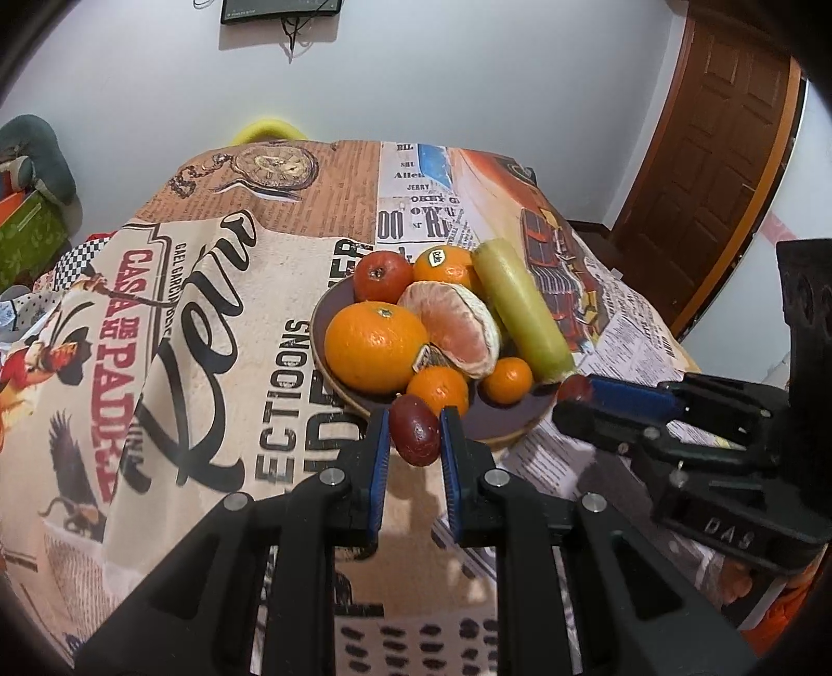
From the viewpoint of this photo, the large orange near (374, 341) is 6.8 inches away.
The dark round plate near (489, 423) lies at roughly 7.6 inches from the camera.
